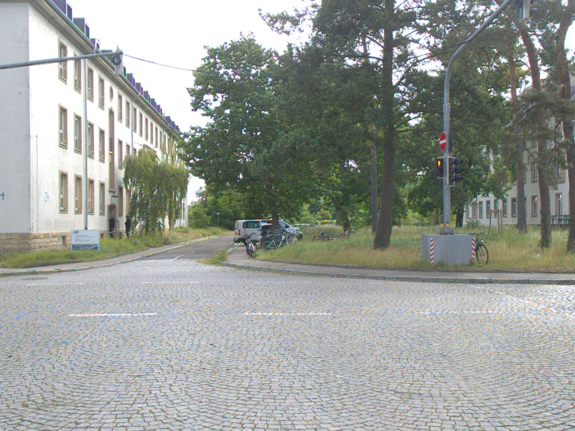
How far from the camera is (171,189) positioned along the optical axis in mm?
50805

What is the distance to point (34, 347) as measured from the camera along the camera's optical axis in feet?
27.5

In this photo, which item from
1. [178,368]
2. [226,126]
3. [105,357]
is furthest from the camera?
[226,126]

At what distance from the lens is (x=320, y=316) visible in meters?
11.1

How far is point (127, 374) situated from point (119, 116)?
48.2 meters

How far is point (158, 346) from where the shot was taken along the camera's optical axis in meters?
8.48

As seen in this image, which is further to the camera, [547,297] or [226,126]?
[226,126]

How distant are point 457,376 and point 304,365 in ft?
5.25

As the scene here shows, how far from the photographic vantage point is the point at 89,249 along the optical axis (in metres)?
31.7

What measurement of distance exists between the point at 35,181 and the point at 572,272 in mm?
24745

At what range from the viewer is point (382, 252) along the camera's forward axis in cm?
2743

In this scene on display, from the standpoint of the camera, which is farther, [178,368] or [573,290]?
[573,290]

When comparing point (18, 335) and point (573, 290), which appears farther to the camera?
point (573, 290)

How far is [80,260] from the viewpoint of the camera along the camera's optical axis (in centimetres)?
2891

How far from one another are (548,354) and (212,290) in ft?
28.2

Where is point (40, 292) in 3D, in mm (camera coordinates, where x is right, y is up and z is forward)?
(-5510, -1645, 14963)

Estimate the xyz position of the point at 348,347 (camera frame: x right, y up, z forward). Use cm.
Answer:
(76, -157, 836)

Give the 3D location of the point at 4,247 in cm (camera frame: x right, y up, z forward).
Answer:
(-1347, -147, 3200)

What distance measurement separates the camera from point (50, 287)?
53.3 feet

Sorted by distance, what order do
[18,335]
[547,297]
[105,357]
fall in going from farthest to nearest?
[547,297]
[18,335]
[105,357]

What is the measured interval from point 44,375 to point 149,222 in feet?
148

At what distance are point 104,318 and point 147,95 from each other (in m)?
60.7

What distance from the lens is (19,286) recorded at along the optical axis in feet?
54.7
